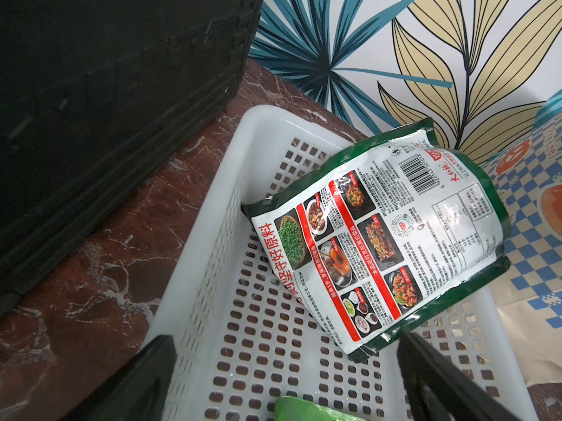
The depth of the point at [522, 247] is twenty-five centimetres.
The point at [49, 109] sits eleven centimetres from the camera.
The range from the camera to the point at [308, 61] is forty-six centimetres.
Between the point at [301, 408] and the point at [8, 75], the one more in the foreground is the point at [8, 75].
In this image, the depth of the point at [483, 266] is roughly twenty-one centimetres.
The point at [506, 142] is at a depth of forty-six centimetres.
